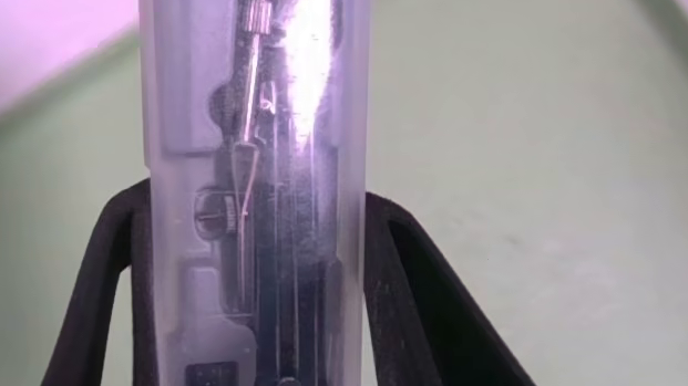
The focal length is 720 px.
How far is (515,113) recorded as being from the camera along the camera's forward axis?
314 mm

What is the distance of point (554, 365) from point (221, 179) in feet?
0.73

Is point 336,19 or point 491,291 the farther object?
point 491,291

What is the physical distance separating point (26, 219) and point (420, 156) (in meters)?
0.16

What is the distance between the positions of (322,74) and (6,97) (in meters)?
0.20

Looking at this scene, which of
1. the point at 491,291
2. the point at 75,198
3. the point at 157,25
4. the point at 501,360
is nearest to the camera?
the point at 501,360

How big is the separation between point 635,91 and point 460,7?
80 mm

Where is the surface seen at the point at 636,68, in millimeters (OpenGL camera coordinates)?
(118, 51, -328)

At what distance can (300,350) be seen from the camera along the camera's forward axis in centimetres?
12.0

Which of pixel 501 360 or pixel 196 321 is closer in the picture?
pixel 501 360

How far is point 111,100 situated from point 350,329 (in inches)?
7.63

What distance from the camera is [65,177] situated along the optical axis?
27.2cm

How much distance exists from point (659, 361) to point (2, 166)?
274mm

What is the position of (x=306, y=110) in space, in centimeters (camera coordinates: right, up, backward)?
(-0.7, 1.3, -11.8)

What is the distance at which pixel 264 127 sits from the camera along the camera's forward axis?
0.12 meters

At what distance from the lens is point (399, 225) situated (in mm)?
119

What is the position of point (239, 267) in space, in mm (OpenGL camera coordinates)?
(-17, -12, -117)

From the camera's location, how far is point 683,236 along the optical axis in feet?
1.05

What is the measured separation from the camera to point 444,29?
1.031ft

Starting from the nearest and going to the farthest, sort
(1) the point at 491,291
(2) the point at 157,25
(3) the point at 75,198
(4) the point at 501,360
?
1. (4) the point at 501,360
2. (2) the point at 157,25
3. (3) the point at 75,198
4. (1) the point at 491,291

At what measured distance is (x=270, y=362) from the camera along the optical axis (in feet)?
0.39

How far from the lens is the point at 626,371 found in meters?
0.30

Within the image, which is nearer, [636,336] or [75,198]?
[75,198]
